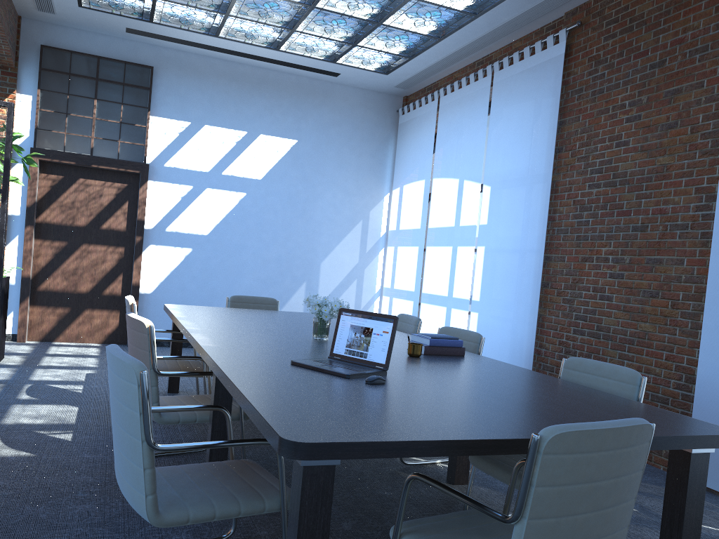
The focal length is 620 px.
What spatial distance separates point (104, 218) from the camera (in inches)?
322

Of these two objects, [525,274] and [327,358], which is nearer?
[327,358]

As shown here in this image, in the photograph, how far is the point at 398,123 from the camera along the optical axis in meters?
9.57

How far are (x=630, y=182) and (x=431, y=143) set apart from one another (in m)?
3.64

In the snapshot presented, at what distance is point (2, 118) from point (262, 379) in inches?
170

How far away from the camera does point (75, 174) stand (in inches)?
316

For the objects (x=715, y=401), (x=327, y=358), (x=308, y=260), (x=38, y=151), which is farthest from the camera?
(x=308, y=260)

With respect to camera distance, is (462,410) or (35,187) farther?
(35,187)

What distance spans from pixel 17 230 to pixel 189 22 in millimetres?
3339

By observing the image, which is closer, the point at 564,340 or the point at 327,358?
the point at 327,358

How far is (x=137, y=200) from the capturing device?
832 centimetres

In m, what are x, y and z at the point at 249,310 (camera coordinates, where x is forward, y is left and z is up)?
(5.98, 1.06, -0.16)

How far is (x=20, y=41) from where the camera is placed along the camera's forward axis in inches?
301

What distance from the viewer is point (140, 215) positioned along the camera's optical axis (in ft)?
26.9

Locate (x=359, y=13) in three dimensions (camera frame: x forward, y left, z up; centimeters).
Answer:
(663, 0, 299)

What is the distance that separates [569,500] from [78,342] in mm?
7721

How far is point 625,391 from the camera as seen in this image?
3.13 meters

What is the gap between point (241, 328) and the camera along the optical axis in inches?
171

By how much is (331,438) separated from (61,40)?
7925mm

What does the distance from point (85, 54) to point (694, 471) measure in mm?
8136

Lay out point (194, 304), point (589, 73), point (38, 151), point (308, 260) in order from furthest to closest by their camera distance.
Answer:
1. point (308, 260)
2. point (194, 304)
3. point (38, 151)
4. point (589, 73)

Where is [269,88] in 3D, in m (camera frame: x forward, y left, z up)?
(8.80, 1.28, 2.92)

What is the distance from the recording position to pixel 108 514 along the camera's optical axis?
302cm
